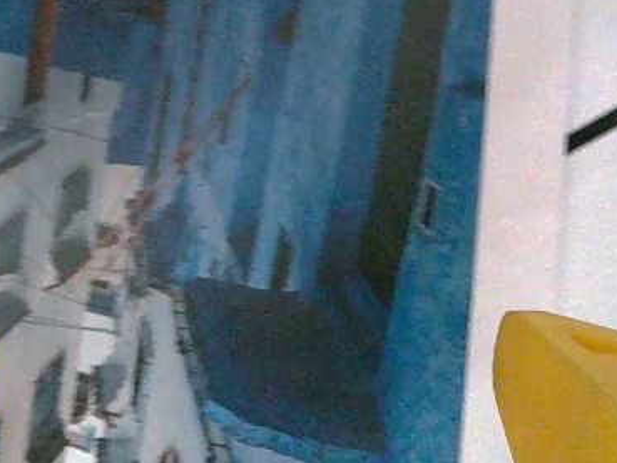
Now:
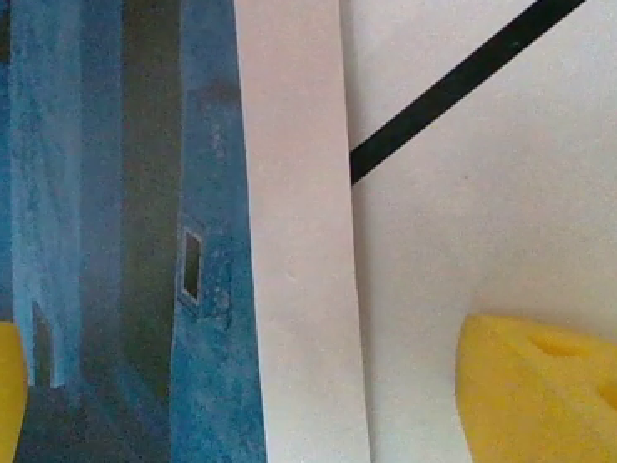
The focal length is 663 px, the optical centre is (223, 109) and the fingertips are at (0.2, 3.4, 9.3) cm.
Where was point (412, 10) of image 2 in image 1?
out of view
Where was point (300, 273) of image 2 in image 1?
[516, 217]
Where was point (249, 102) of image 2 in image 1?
[493, 98]
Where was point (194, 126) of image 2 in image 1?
[446, 109]
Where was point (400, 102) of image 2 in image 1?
[608, 105]
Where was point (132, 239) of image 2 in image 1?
[380, 184]
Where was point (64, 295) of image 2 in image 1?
[310, 222]
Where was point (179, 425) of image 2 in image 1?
[397, 322]
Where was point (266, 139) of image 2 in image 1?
[502, 123]
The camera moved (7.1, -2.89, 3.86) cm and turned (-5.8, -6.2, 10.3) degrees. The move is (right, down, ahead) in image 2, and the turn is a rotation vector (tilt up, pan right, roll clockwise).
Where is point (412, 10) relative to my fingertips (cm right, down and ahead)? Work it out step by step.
Match in image 1: out of view, so can't triangulate
Depth ~ 9.3 cm
Right of the camera = (x - centre x) * depth / focal length = (412 - 223) * 9.3 / 663 = 2.7 cm
Down from the camera = (y - centre y) * depth / focal length = (10 - 109) * 9.3 / 663 = -1.4 cm
From the fingertips = (right, down, depth) - fingertips = (2.7, -1.4, 9.3) - (0.2, 3.4, 9.3) = (2.5, -4.8, 0.0) cm
Between the fingers? no
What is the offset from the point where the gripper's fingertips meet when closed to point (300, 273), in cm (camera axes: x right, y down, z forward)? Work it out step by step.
Match in image 1: (516, 217)
Lens distortion: small
With the camera's turn undone = (516, 217) rotated by (5.8, 6.2, -10.3) degrees = (613, 90)
Shift in x = 613 - 300 = 313 px
Pixels from centre = 613 - 223 = 390 px
Depth = (focal length * move right - pixels from centre * move ahead) / shift = (663 * 7.1 - 390 * 3.86) / 313 = (4707.3 - 1505.4) / 313 = 3201.9 / 313 = 10.2 cm
Right of the camera = (x - centre x) * depth / focal length = (300 - 223) * 10.2 / 663 = 1.2 cm
Down from the camera = (y - centre y) * depth / focal length = (273 - 109) * 10.2 / 663 = 2.5 cm
From the fingertips = (right, down, depth) - fingertips = (1.2, 2.5, 10.2) - (0.2, 3.4, 9.3) = (1.0, -0.9, 0.9) cm
Between the fingers? maybe
